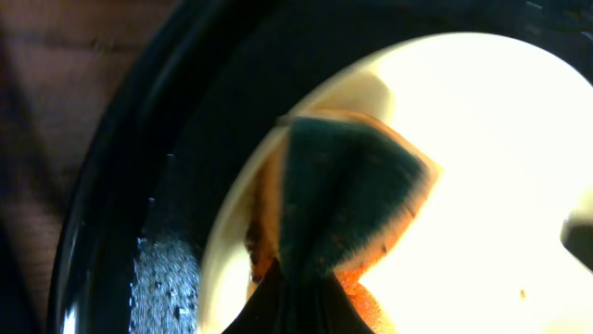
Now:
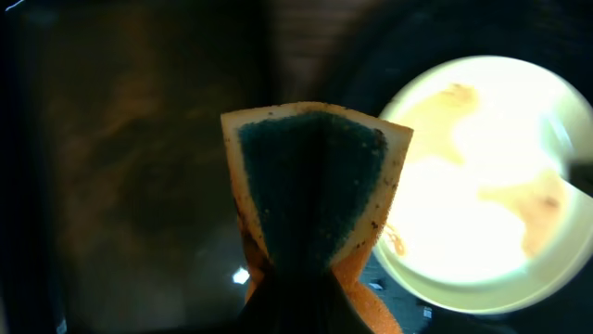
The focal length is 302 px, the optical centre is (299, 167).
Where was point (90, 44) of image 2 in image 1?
out of view
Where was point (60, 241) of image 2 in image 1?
out of view
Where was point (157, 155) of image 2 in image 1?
out of view
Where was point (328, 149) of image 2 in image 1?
moved
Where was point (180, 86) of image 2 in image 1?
out of view
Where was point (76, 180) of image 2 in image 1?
out of view
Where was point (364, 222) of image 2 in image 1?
on the gripper
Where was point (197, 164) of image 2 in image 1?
out of view
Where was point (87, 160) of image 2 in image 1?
out of view
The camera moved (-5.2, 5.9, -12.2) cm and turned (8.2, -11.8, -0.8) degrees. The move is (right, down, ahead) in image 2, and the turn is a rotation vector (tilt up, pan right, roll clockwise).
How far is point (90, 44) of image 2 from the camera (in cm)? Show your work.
Same point in image 1: out of view, so can't triangulate
Depth ≈ 20.9 cm
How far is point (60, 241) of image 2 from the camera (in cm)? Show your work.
Same point in image 1: out of view, so can't triangulate
Depth ≈ 21.7 cm
